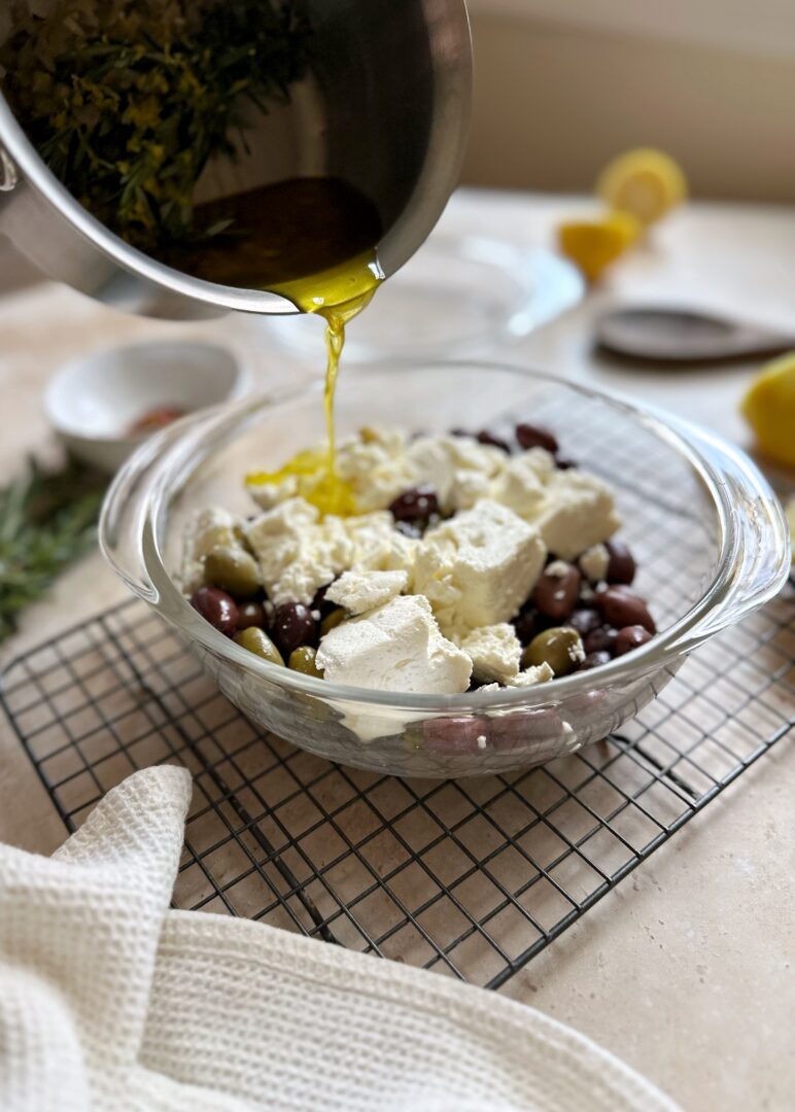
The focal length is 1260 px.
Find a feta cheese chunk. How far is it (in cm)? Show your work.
Location: (394, 652)
Edges: (320, 643), (470, 659)
Apparent span = √((470 - 320)² + (659 - 643)²) = 151 px
Real span ≈ 5.0 cm
Distance from the camera = focal length × real span / apparent span = 1260 × 5.0 / 151 = 41.7 cm
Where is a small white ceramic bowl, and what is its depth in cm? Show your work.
Location: (134, 393)
Edges: (49, 420), (238, 360)
Apparent span = √((238 - 49)² + (420 - 360)²) = 198 px
Real span ≈ 10.1 cm
Distance from the camera = focal length × real span / apparent span = 1260 × 10.1 / 198 = 64.3 cm
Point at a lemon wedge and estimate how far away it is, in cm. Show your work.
Location: (597, 240)
Edges: (562, 252), (640, 226)
Apparent span = √((640 - 562)² + (252 - 226)²) = 82 px
Real span ≈ 4.8 cm
Distance from the camera = focal length × real span / apparent span = 1260 × 4.8 / 82 = 73.8 cm
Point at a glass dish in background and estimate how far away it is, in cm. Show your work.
Location: (446, 303)
Edges: (275, 343), (577, 272)
Apparent span = √((577 - 275)² + (343 - 272)²) = 310 px
Real span ≈ 17.8 cm
Distance from the camera = focal length × real span / apparent span = 1260 × 17.8 / 310 = 72.3 cm
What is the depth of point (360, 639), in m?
0.425
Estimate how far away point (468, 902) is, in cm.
41.4
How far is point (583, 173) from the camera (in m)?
0.958
